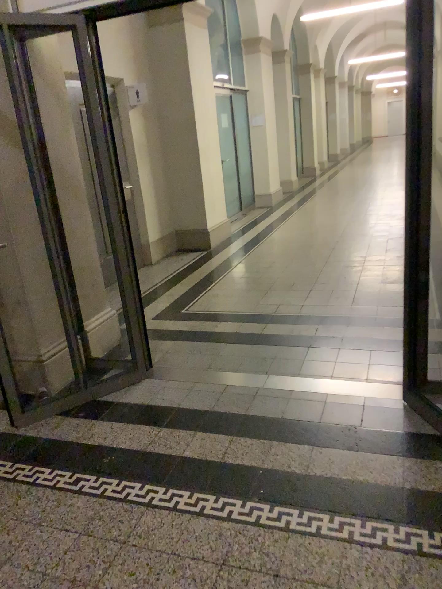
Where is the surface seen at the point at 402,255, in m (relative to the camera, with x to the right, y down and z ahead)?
(0.88, -0.16, 2.37)

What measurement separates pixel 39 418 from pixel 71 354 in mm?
530

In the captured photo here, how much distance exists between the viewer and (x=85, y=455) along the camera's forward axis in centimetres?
244

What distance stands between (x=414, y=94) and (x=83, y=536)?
7.62ft

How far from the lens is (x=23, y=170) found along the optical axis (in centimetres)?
283

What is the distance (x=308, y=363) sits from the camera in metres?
3.13

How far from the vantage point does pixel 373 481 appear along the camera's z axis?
2.06 meters

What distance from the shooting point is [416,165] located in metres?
2.27

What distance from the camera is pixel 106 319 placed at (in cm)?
363

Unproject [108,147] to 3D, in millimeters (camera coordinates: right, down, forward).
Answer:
(-630, -794, 2766)

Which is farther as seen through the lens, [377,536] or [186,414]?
[186,414]

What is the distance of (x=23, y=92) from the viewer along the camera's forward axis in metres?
2.73

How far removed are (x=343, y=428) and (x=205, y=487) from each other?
2.49 feet

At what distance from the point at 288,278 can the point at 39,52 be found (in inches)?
113

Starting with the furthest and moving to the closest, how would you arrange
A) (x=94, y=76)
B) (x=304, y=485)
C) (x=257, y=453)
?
(x=94, y=76) → (x=257, y=453) → (x=304, y=485)

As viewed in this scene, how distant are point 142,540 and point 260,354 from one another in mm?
1652

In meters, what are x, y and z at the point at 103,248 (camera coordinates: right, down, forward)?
(-0.85, -0.29, 3.58)

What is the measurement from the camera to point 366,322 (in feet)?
11.9

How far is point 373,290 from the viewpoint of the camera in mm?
4199

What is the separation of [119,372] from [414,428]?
182 cm

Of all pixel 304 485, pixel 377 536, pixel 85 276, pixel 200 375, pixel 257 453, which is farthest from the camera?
pixel 85 276

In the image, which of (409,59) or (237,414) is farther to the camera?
(237,414)

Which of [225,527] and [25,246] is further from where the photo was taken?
[25,246]
